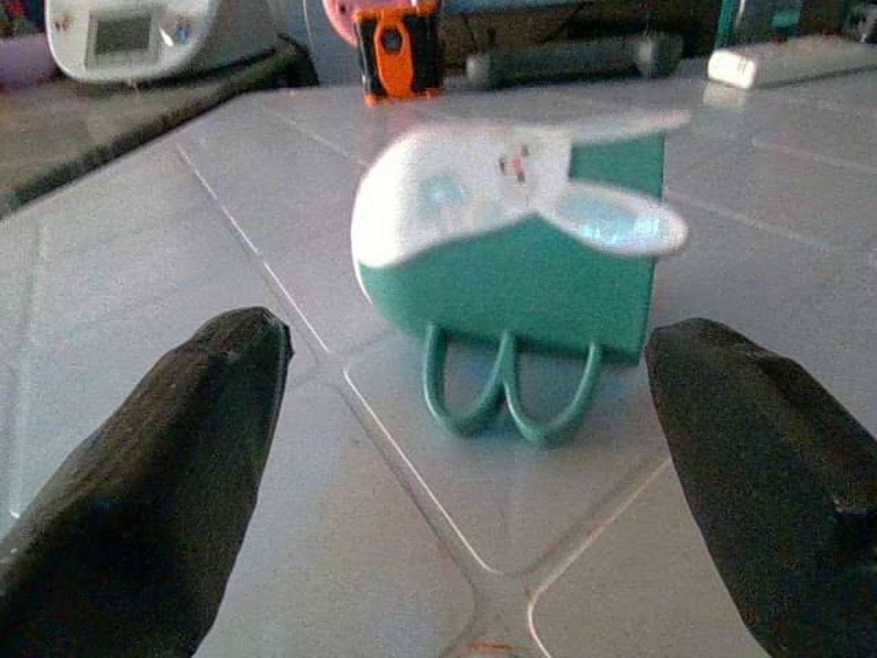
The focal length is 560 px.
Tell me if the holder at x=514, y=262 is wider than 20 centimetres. No.
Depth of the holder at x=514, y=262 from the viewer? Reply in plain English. The holder at x=514, y=262 appears at a camera distance of 16.9 centimetres.
